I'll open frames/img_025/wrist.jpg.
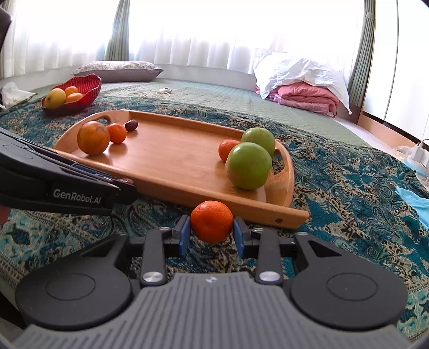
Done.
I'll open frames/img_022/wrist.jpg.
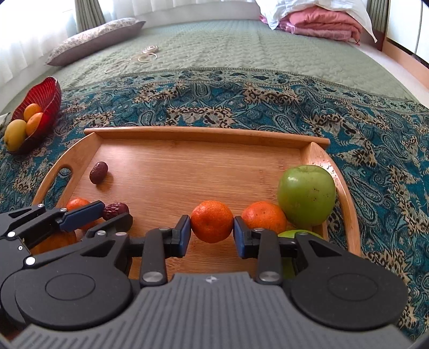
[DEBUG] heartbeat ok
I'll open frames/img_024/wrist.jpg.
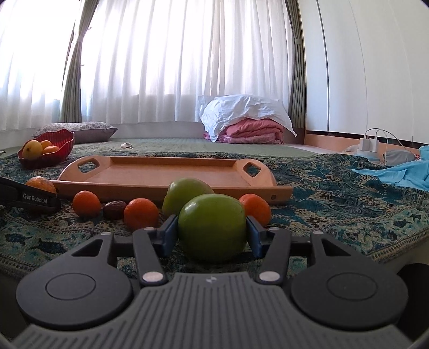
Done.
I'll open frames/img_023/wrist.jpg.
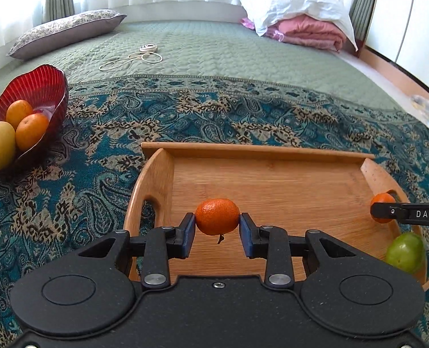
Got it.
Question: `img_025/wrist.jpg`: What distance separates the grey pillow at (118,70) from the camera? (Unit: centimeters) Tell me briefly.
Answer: Estimated at 116.4 centimetres.

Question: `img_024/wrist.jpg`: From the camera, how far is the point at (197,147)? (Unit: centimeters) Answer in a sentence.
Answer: It's 105.0 centimetres away.

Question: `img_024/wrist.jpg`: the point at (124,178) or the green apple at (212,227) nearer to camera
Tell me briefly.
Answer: Going with the green apple at (212,227).

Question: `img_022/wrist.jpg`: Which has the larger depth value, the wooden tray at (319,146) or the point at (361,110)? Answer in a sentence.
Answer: The point at (361,110) is farther.

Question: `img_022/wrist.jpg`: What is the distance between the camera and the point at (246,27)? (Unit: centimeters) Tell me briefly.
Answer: 90.7 centimetres from the camera.

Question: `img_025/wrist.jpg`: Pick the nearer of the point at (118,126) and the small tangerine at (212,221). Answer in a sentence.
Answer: Pretty sure it's the small tangerine at (212,221).

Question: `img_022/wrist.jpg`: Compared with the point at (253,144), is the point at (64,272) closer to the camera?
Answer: Yes.

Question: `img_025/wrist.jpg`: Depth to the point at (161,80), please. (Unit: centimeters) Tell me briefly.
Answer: 141.5 centimetres from the camera.

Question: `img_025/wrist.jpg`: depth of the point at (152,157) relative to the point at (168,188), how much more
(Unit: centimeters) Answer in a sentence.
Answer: I'd say 8.4 centimetres.

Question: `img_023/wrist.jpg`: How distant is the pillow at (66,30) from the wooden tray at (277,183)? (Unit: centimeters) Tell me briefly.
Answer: About 115.7 centimetres.

